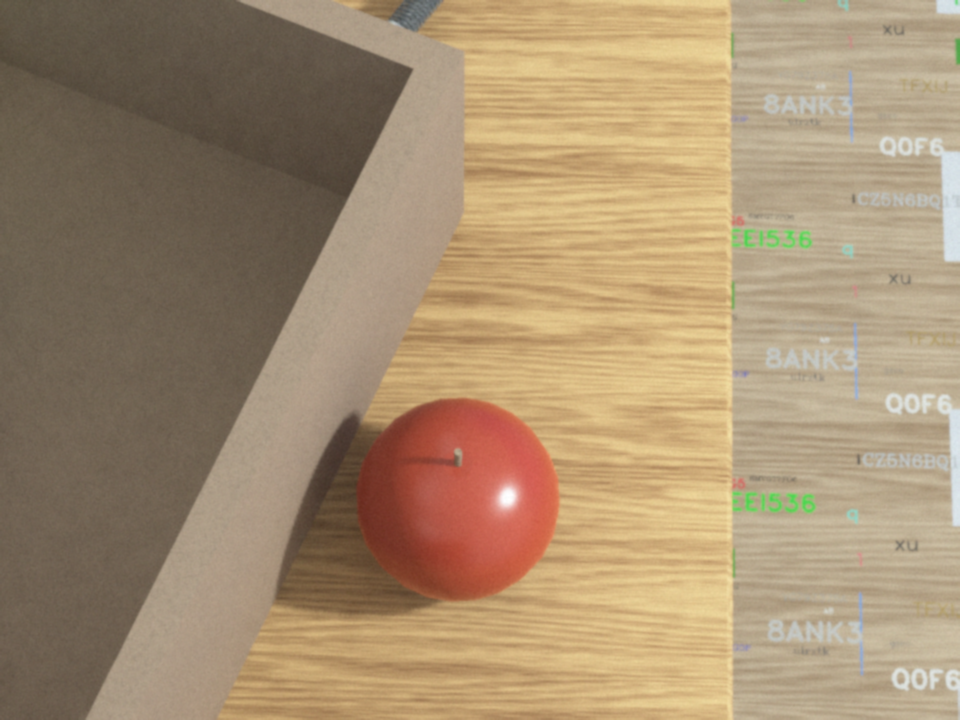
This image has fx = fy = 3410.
Operator: Could you estimate how far the point at <32, 121> is from the camera in feet? Reply in plain English.
Robot: Close to 4.1 ft.
Operator: Distance of the point at <831, 418> relative to the point at <689, 232> in feet? Reply in plain English.
Robot: About 3.0 ft.
Operator: Give me the depth of the point at <357, 525>. Give it in feet. Reply in plain English.
Robot: It's about 3.9 ft away.
Operator: Depth-wise, the point at <831, 418> or the point at <689, 232>: which comes first? Reply in plain English.
Robot: Pretty sure it's the point at <689, 232>.
Operator: What's the camera depth reading for the point at <723, 571> in feet? Reply in plain English.
Robot: It's 3.9 ft away.
Operator: Any idea how far the point at <357, 525> is from the point at <723, 571> in feet? Reply in plain English.
Robot: That's roughly 0.4 ft.
Operator: Where along the depth axis is the point at <163, 397>, counting from the camera in feet? Reply in plain English.
Robot: Maybe 4.0 ft.
